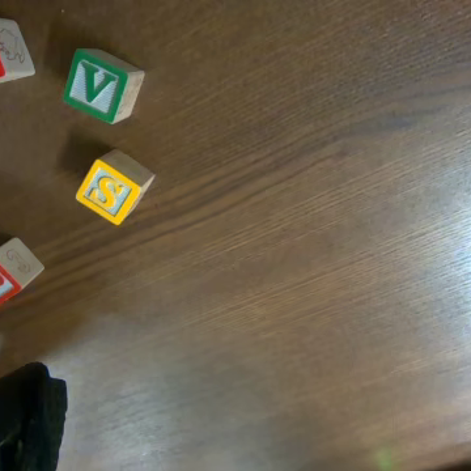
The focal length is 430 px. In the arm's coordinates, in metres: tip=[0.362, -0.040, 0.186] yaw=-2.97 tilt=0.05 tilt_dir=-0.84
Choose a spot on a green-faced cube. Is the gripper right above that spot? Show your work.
Green-faced cube: pixel (104, 80)
Going straight down, the gripper lands at: (271, 175)
Gap right in the picture: about -0.090 m
Gap up in the picture: about 0.058 m
Picture right, in the arm's axes = (cos(yaw), sin(yaw)) = (cos(-2.97), sin(-2.97)) = (-0.985, -0.171)
Picture up, in the arm's axes = (-sin(yaw), cos(yaw)) = (0.171, -0.985)
Move = gap right * picture right + gap up * picture up = -0.090 * (-0.985, -0.171) + 0.058 * (0.171, -0.985) = (0.099, -0.042) m
New position = tip + move = (0.362, -0.040) + (0.099, -0.042) = (0.461, -0.082) m
Length of the move = sqrt(0.099^2 + (-0.042)^2) = 0.108 m
Lined up (within 0.02 m)? 0.108 >= 0.02, so no
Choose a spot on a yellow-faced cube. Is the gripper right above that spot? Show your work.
Yellow-faced cube: pixel (118, 178)
Going straight down, the gripper lands at: (271, 175)
Gap right in the picture: about -0.090 m
Gap up in the picture: about 0.004 m
Picture right, in the arm's axes = (cos(yaw), sin(yaw)) = (cos(-2.97), sin(-2.97)) = (-0.985, -0.171)
Picture up, in the arm's axes = (-sin(yaw), cos(yaw)) = (0.171, -0.985)
Move = gap right * picture right + gap up * picture up = -0.090 * (-0.985, -0.171) + 0.004 * (0.171, -0.985) = (0.089, 0.011) m
New position = tip + move = (0.362, -0.040) + (0.089, 0.011) = (0.451, -0.029) m
Length of the move = sqrt(0.089^2 + 0.011^2) = 0.090 m
Lined up (within 0.02 m)? 0.090 >= 0.02, so no
